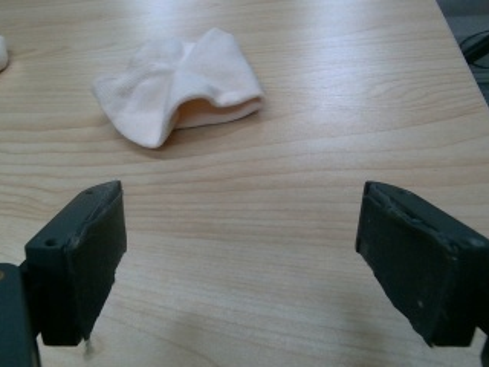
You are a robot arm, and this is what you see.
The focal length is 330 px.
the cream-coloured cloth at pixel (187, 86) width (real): 0.088 meters.
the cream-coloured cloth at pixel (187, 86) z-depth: 0.179 meters.
